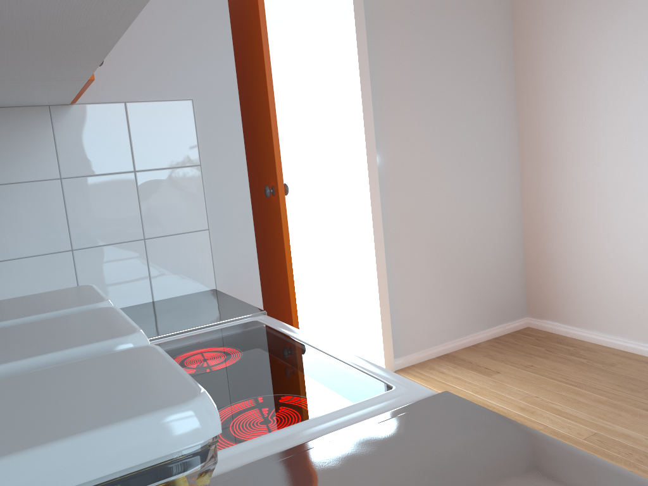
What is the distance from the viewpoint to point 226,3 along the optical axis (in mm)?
1621

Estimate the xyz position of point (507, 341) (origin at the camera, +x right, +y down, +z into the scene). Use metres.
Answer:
(1.23, 0.64, 3.43)

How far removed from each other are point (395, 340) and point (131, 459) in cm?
307

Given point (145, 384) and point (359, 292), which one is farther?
point (359, 292)

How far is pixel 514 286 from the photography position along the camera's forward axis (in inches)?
142

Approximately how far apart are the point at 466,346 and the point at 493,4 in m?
2.06

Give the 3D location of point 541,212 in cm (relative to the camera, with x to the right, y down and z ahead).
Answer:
(144, -15, 346)

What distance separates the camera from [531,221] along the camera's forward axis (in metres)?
3.53

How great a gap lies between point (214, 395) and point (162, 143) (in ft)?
2.92

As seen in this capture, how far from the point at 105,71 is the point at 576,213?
109 inches

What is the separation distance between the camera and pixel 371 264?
1204cm

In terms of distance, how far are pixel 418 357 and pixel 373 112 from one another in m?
1.41

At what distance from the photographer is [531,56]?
335 centimetres

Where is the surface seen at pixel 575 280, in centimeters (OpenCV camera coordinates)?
(159, 26, 332)

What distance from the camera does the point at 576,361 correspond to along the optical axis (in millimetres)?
3015

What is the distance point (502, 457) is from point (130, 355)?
0.50 metres

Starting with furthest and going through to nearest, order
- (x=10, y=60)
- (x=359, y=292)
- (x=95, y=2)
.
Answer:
(x=359, y=292) → (x=10, y=60) → (x=95, y=2)

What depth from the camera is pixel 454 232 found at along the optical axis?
332cm

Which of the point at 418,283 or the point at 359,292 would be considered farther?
the point at 359,292

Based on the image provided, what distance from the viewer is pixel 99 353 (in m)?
0.28

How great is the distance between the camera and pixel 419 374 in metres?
3.06

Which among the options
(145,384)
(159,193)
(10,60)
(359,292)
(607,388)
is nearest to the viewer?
(145,384)

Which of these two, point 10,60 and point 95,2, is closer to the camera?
point 95,2
